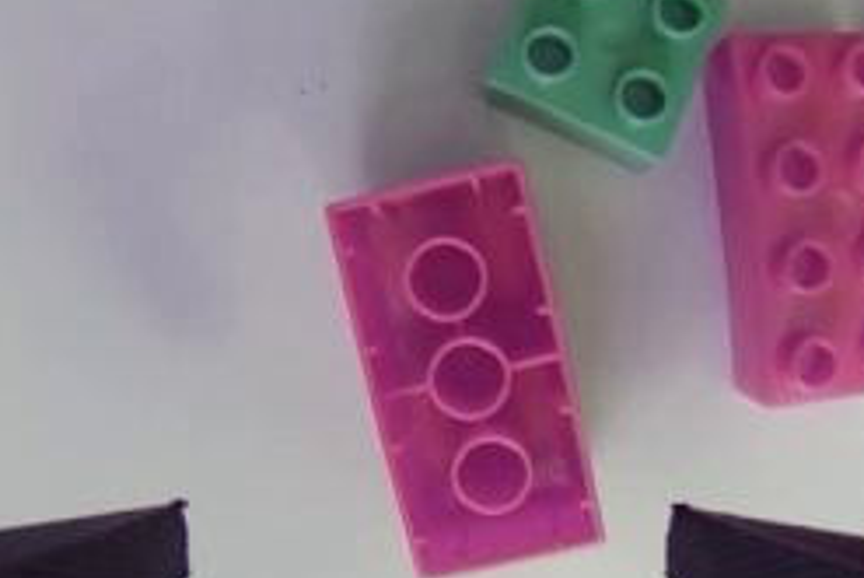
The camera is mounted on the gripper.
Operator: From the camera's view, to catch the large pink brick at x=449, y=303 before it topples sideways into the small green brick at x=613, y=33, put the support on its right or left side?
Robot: right
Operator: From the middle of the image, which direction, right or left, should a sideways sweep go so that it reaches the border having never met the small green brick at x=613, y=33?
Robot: left
